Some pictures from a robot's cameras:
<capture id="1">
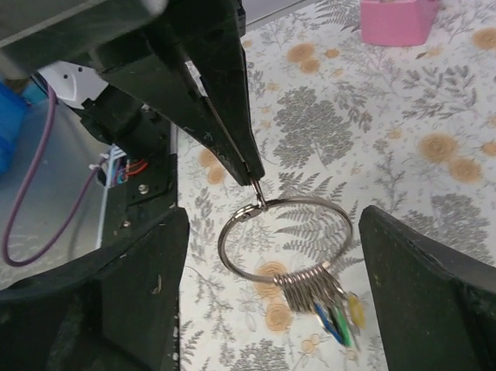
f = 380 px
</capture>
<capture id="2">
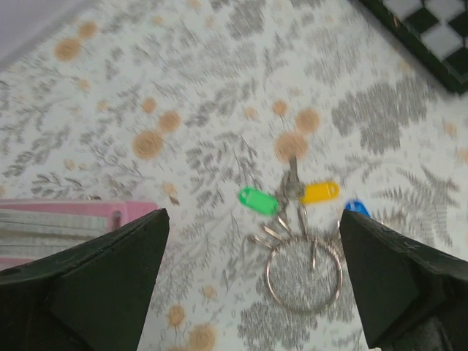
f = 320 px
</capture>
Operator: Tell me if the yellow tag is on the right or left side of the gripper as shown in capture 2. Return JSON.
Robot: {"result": "right"}
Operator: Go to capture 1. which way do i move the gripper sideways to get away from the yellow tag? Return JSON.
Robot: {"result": "left"}
